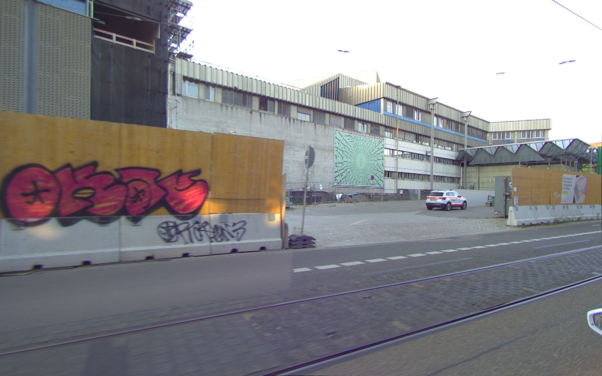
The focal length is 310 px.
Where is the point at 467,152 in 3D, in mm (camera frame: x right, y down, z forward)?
(30263, -6663, 56963)

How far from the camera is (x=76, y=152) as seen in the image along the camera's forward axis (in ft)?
21.4

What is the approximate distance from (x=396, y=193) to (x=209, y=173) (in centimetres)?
3531

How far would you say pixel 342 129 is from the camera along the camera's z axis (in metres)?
37.2

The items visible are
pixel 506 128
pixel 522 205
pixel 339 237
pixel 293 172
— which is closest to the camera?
pixel 339 237

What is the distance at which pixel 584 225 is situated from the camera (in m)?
15.5

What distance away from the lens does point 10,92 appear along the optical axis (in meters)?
18.5

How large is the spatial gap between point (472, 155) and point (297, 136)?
1400 inches

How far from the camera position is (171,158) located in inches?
291

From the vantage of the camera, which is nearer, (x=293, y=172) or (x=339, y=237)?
(x=339, y=237)

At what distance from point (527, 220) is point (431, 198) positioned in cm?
866

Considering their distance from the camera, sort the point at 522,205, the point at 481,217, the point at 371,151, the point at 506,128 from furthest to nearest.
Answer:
the point at 506,128 → the point at 371,151 → the point at 481,217 → the point at 522,205

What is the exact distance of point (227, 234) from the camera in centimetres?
815

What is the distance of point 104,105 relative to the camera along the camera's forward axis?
21.9m

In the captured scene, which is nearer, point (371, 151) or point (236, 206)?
point (236, 206)

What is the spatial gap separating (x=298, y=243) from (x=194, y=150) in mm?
3780

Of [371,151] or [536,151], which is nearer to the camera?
[371,151]

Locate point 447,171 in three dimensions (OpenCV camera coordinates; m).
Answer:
(25.36, -3.17, 54.14)

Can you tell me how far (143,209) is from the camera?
281 inches

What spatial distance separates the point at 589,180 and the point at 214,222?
2548cm

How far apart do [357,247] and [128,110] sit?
69.7ft

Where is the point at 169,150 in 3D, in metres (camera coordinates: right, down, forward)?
(-3.20, -0.92, 7.37)

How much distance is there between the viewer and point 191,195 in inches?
303
